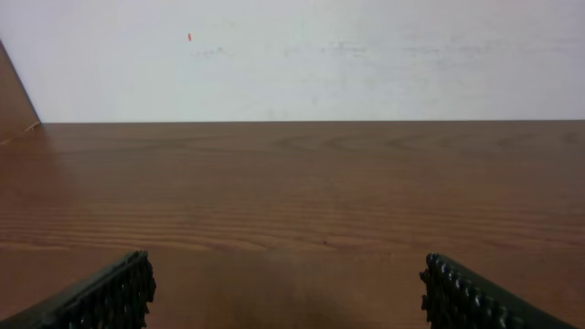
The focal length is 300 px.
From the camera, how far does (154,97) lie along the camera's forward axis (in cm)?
58.7

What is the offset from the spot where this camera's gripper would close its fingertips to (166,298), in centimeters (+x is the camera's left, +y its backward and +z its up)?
(11.5, -17.1, -8.6)

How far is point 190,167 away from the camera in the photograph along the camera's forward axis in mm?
457

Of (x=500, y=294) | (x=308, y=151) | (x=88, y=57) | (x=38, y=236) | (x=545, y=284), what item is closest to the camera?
(x=500, y=294)

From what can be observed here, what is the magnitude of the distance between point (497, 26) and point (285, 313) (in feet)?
1.944

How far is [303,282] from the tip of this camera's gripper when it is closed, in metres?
0.202

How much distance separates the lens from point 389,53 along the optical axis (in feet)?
1.790

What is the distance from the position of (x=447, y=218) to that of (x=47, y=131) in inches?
28.13

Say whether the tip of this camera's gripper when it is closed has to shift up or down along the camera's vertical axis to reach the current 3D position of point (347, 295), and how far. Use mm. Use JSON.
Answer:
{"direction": "down", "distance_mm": 85}

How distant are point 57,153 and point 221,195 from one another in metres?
0.327

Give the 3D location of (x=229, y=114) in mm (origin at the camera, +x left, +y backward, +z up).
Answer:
(132, -605, 104)

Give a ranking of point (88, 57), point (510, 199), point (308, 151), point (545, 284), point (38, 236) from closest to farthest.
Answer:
point (545, 284) < point (38, 236) < point (510, 199) < point (308, 151) < point (88, 57)

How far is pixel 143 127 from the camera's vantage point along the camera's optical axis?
589 millimetres

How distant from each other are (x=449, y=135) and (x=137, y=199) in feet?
1.752

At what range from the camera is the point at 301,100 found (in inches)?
23.27

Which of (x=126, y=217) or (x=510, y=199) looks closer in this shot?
(x=126, y=217)

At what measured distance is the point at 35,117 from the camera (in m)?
0.603

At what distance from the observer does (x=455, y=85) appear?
576 millimetres

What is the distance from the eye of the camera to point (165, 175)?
17.39 inches

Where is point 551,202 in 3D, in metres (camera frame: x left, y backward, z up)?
(-0.336, -0.385, -0.048)

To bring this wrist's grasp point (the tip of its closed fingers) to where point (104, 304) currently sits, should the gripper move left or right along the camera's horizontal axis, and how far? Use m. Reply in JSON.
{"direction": "left", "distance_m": 0.047}

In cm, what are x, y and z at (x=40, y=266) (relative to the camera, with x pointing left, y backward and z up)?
(25.6, -29.6, -10.2)

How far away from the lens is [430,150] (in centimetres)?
50.6

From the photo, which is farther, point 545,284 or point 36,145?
point 36,145

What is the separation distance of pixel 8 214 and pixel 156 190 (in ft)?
0.566

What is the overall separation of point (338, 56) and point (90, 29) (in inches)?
17.77

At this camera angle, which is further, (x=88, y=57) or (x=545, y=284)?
(x=88, y=57)
